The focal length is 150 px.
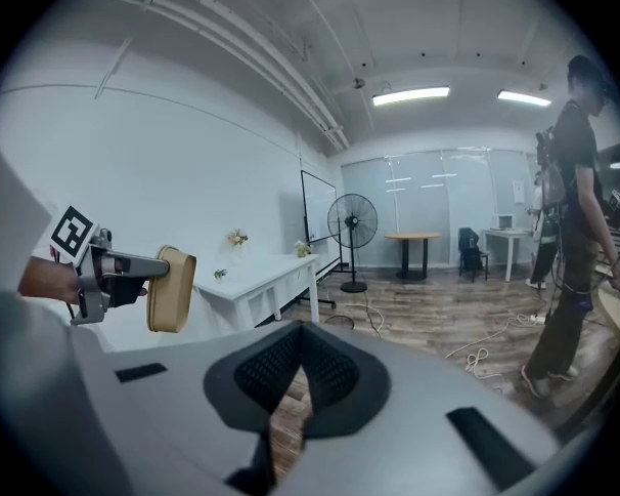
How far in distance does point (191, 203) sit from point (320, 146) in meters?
3.18

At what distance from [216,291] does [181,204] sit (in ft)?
2.35

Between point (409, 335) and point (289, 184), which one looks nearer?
point (409, 335)

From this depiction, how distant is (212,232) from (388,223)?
3.24 metres

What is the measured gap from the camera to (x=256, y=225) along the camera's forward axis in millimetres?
1527

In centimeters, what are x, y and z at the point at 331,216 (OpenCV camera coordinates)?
(31.9, -45.1, 218.7)

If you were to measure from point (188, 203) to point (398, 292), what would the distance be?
2.61m

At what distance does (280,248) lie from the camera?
1871 millimetres

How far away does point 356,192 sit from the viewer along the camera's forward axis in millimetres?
3344

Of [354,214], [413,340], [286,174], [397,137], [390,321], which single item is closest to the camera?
[413,340]

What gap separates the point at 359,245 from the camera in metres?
2.22

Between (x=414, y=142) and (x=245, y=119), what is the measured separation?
330.1 cm

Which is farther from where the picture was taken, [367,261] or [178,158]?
[367,261]

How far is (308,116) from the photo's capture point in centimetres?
194.8

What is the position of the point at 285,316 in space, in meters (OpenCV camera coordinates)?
(-0.289, 0.830, 1.772)

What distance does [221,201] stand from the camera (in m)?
1.17

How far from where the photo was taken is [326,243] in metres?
3.14

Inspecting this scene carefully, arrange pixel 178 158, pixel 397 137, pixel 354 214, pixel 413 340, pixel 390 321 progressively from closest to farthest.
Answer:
pixel 178 158
pixel 413 340
pixel 390 321
pixel 354 214
pixel 397 137

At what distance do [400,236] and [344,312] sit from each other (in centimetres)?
165.0

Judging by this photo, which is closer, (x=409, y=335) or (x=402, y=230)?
(x=409, y=335)

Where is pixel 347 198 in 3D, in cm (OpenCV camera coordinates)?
(54.3, -71.7, 214.1)

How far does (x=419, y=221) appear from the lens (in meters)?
2.82

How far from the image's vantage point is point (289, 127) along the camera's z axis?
2.07 meters
